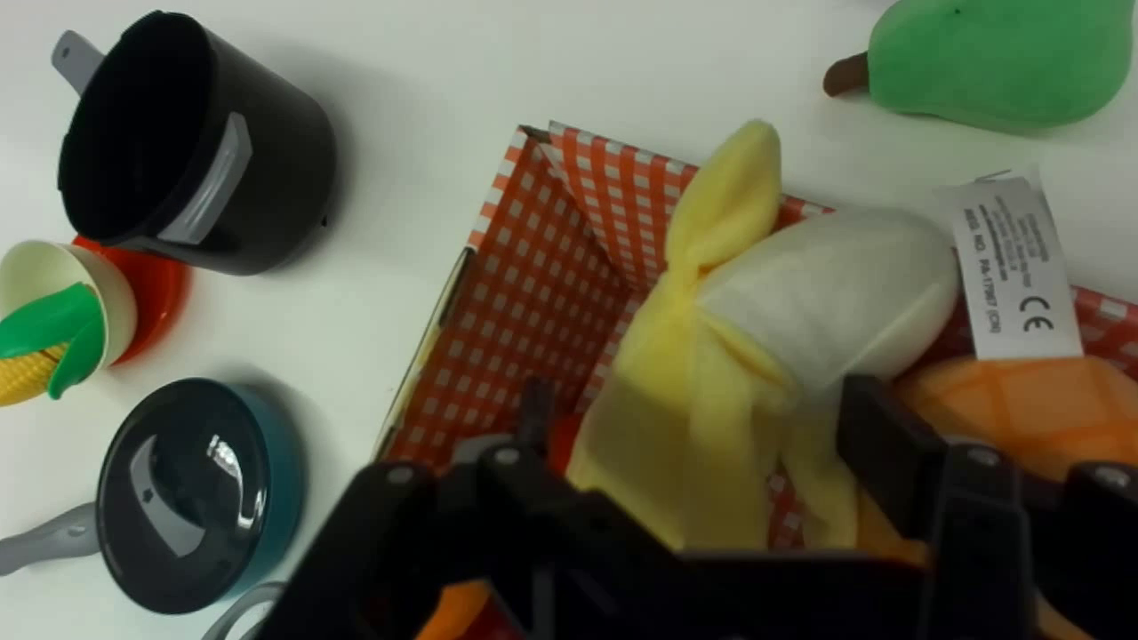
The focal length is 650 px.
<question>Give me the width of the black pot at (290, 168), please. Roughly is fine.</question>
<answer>About 13 centimetres.</answer>
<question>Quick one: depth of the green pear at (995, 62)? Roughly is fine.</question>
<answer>About 23 centimetres.</answer>
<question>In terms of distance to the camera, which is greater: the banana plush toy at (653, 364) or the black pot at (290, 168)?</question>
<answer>The black pot.</answer>
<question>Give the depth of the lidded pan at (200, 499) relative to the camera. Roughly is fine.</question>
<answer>About 32 centimetres.</answer>
